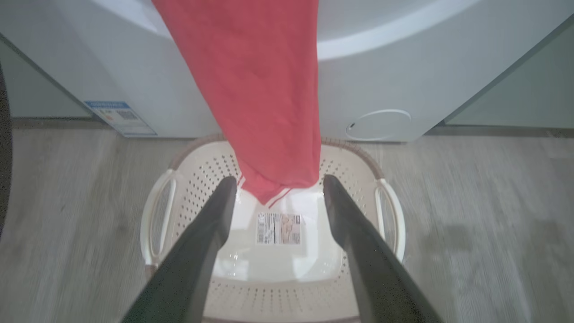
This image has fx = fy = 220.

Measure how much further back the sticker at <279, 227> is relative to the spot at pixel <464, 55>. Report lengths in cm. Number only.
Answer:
17.1
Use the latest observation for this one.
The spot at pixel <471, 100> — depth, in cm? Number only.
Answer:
37.6
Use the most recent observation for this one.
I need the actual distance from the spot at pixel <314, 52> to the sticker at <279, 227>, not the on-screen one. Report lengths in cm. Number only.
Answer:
31.9
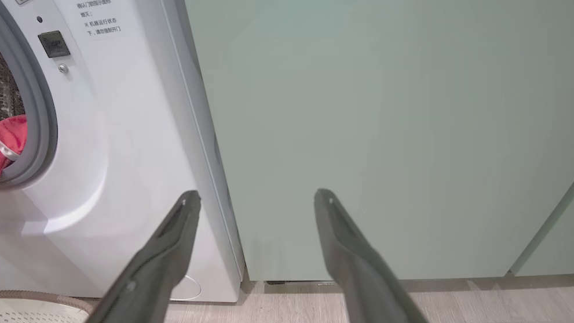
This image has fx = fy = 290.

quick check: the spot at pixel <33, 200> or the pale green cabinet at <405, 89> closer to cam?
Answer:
pale green cabinet at <405, 89>
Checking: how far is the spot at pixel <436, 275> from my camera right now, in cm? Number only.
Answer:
49.1
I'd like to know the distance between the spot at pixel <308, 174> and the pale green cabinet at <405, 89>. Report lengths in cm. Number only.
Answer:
13.6
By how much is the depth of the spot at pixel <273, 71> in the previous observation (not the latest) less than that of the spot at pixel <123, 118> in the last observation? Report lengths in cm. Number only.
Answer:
4.5
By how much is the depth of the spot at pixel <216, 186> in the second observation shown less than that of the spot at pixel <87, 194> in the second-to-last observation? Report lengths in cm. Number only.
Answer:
8.7
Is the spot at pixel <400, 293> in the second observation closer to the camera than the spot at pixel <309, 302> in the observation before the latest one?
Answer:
yes
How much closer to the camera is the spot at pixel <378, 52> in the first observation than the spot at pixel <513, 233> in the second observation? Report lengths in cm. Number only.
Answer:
16.8
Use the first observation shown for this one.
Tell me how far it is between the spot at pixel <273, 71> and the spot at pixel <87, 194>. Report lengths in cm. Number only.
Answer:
48.5
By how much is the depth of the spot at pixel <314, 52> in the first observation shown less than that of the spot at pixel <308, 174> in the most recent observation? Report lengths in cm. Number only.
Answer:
12.7
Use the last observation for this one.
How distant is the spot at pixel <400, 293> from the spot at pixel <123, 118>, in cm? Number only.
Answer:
29.8
